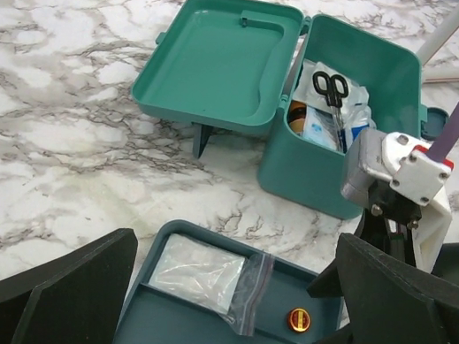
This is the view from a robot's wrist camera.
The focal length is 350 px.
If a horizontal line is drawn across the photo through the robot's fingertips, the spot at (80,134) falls above it.
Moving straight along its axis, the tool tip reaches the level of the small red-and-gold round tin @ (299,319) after 6.0 cm.
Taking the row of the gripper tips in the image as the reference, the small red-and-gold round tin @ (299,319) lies below it.
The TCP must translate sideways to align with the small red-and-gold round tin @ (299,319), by 6.4 cm to the right.
